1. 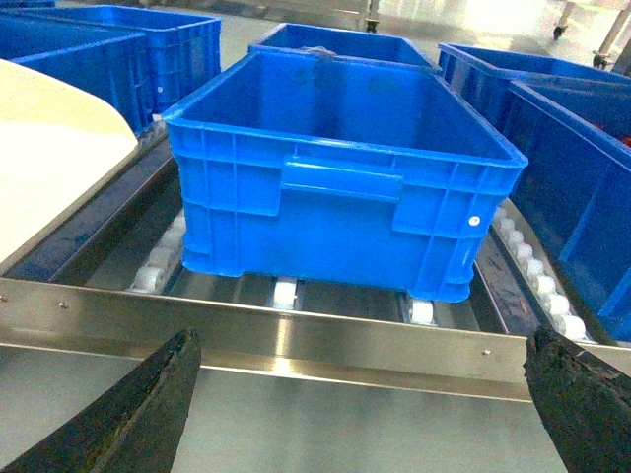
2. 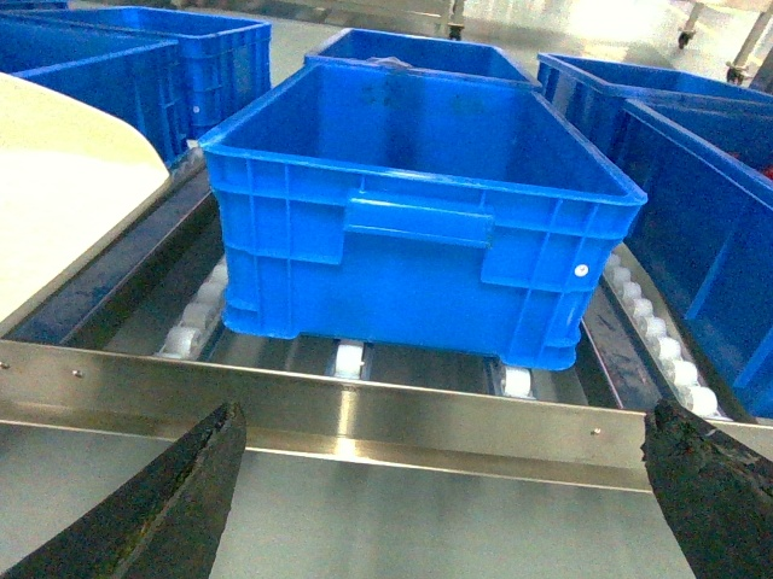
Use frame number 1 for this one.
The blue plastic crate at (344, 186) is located 24.5 cm from the end effector's fingertips.
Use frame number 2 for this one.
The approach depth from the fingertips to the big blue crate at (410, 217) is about 23.9 cm.
